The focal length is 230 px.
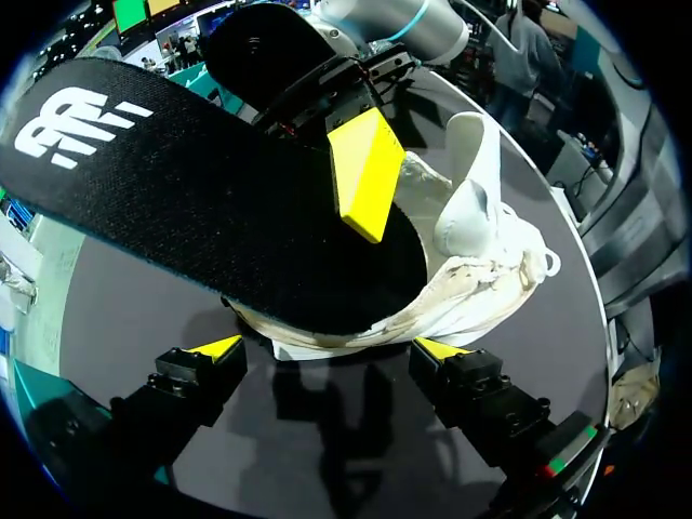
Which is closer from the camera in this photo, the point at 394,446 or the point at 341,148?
the point at 341,148

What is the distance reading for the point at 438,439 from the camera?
0.137 m

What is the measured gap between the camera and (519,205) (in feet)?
0.852

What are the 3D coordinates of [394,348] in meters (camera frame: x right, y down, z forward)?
(0.047, 0.076, 0.181)

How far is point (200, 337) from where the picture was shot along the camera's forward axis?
0.606 feet

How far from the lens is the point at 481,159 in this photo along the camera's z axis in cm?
7.5

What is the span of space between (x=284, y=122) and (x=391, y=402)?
21.5cm

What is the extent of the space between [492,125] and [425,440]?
22.6cm

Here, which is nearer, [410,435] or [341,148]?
[341,148]

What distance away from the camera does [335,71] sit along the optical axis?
0.087m

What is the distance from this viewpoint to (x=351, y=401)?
0.160 metres

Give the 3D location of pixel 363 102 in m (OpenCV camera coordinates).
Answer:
(0.011, -0.068, 0.082)

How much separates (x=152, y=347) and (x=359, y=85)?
0.969ft

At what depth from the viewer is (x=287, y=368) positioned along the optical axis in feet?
0.573

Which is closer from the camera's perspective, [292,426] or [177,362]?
[177,362]

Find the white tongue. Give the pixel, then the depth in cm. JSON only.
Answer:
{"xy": [470, 184], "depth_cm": 7.5}

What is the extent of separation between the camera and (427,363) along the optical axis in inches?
3.46

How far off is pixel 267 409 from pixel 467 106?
725 millimetres
